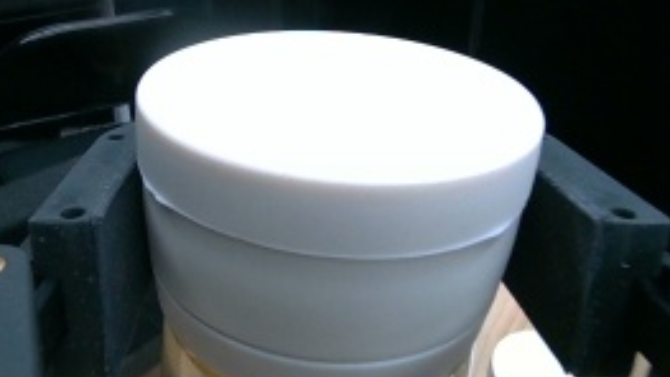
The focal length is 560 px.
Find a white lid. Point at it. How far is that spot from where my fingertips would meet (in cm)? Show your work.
Where the fingertips would meet: pixel (312, 164), depth ≈ 11.4 cm
White lid: pixel (327, 136), depth ≈ 7.0 cm
Forward = object depth - fingertip depth = 7.0 - 11.4 = -4.4 cm
Right of the fingertips ≈ -0.2 cm
Down from the fingertips ≈ -0.6 cm
Straight-line distance = √(forward² + right² + down²) = √((-4.4)² + (-0.2)² + (-0.6)²) = 4.4 cm
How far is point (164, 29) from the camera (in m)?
0.917
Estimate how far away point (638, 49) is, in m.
1.027
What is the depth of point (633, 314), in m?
0.074
